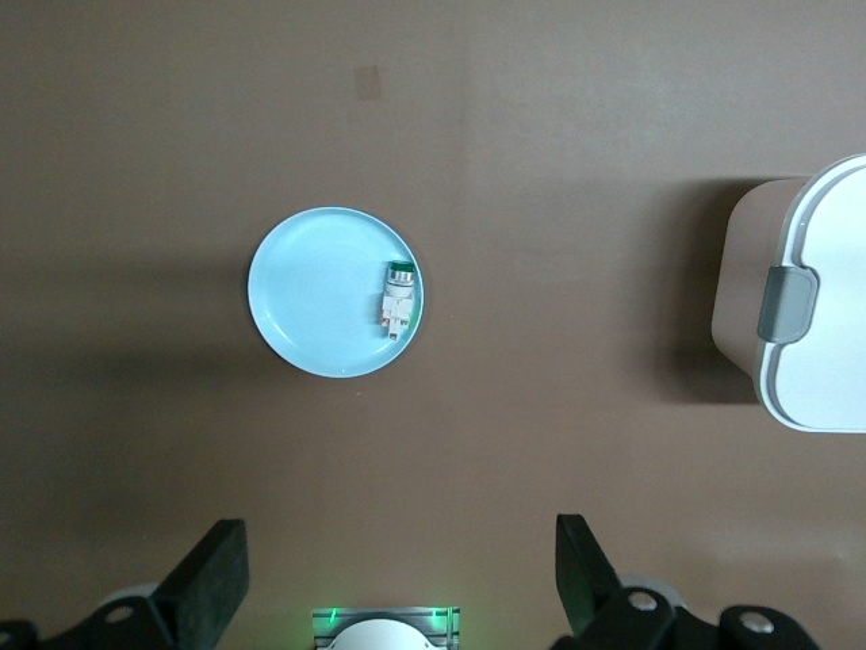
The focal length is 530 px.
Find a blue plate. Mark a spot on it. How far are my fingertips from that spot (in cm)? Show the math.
Where the fingertips would meet: pixel (404, 528), depth ≈ 16.4 cm
Blue plate: pixel (320, 267), depth ≈ 56.1 cm
Ahead = object depth − fingertip depth = 56.1 − 16.4 = 39.7 cm
Right of the fingertips ≈ -11.5 cm
Down from the fingertips ≈ -13.0 cm
Straight-line distance = √(ahead² + right² + down²) = √(39.7² + (-11.5)² + (-13.0)²) = 43.3 cm
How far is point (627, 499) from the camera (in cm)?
65.8
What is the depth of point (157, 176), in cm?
53.3
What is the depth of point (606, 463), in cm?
64.3
